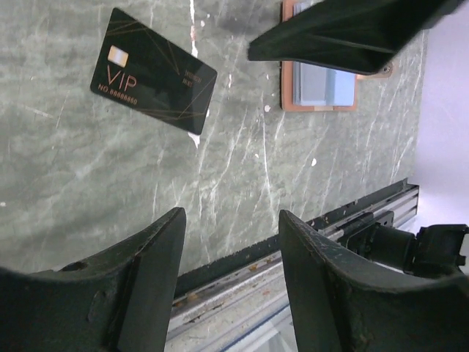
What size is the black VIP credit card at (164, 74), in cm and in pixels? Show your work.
Physical span ≈ 8.4 cm
Edge pixels: (101, 48), (211, 94)
Apparent span = √((211 − 101)² + (94 − 48)²) = 119 px
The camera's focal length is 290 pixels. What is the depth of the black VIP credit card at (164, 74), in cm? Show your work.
Distance = focal length × physical span ÷ apparent span = 290 × 8.4 ÷ 119 = 20.5 cm
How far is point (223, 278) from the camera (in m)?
0.276
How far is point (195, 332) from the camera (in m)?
0.252
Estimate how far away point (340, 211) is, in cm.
43.8
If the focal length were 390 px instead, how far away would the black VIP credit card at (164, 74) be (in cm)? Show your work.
Distance = focal length × physical span ÷ apparent span = 390 × 8.4 ÷ 119 = 27.5 cm
